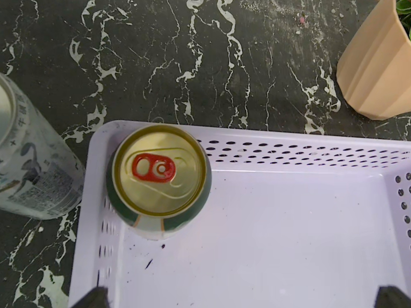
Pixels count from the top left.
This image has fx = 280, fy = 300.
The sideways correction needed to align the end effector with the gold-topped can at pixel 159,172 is 5 cm left.
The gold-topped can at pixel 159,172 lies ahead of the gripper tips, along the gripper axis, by 8 cm.
